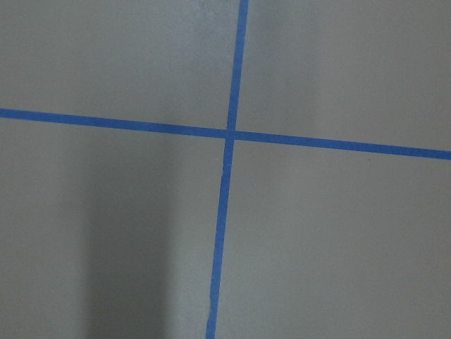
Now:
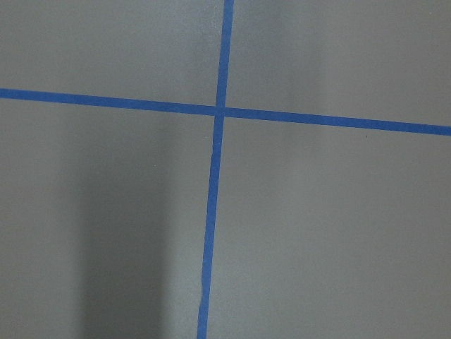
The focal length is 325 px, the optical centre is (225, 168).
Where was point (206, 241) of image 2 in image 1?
[215, 258]
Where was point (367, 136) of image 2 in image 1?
[369, 160]
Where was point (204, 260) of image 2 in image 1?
[213, 276]
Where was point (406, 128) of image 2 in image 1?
[407, 153]
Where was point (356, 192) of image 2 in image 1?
[359, 213]
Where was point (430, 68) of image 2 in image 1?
[429, 97]
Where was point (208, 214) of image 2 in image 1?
[217, 232]
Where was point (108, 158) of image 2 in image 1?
[123, 177]
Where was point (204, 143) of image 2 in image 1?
[214, 164]
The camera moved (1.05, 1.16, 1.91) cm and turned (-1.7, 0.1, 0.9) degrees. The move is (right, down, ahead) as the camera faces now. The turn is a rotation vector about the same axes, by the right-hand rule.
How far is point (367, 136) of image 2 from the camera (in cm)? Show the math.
In image 1: (369, 160)
Lens distortion: small
Corrected for the turn = (369, 160) rotated by (1.7, -0.1, -0.9) degrees = (368, 148)
Disparity in y = 148 − 136 = 12 px
Pixels from centre = 148 − 168 = -20 px
Depth = (focal length × move down − pixels from centre × move ahead) ÷ disparity = (325 × 1.16 − (-20) × 1.91) ÷ 12 = (377 − (-38.2)) ÷ 12 = 415.2 ÷ 12 = 34.6 cm
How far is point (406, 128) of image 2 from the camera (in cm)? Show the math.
In image 1: (407, 153)
Lens distortion: small
Corrected for the turn = (407, 153) rotated by (1.7, -0.1, -0.9) degrees = (406, 140)
Disparity in y = 140 − 128 = 12 px
Pixels from centre = 140 − 168 = -28 px
Depth = (focal length × move down − pixels from centre × move ahead) ÷ disparity = (325 × 1.16 − (-28) × 1.91) ÷ 12 = (377 − (-53.48)) ÷ 12 = 430.48 ÷ 12 = 35.9 cm
